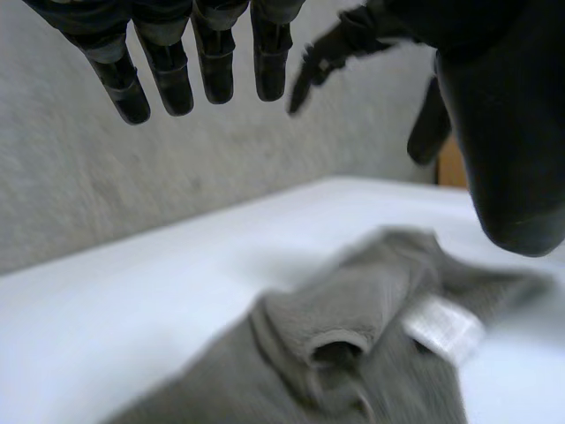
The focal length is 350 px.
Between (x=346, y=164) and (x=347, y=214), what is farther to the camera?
(x=346, y=164)

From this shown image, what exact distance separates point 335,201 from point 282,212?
12.1 cm

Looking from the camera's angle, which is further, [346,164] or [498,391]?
[346,164]

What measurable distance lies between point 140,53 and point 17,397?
1.904ft

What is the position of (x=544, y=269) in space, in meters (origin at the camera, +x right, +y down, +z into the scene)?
(0.304, 0.064, 0.401)

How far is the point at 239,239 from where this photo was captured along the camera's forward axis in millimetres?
600

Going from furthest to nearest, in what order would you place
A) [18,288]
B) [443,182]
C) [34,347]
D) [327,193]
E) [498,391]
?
[443,182]
[327,193]
[18,288]
[34,347]
[498,391]

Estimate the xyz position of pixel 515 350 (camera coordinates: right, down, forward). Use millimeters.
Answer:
(193, 113, 286)

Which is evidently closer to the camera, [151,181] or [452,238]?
[452,238]

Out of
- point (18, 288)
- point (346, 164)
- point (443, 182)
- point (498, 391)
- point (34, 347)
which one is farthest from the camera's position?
point (443, 182)

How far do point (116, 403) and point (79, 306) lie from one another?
20.8 cm

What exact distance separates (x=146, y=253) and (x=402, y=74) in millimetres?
997

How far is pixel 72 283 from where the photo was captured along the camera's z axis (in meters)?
0.507

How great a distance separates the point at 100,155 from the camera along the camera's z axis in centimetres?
63.2

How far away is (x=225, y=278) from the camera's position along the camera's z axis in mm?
461

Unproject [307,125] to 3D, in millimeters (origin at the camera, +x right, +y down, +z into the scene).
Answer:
(65, -239, 929)

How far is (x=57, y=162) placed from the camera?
0.592m

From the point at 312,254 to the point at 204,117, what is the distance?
0.417 meters

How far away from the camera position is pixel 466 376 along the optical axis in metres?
0.266

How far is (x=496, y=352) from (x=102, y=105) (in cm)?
68.0

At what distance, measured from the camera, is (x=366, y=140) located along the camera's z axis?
1091 mm

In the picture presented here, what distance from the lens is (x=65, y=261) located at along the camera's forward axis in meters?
0.605

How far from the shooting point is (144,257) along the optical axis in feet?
1.884
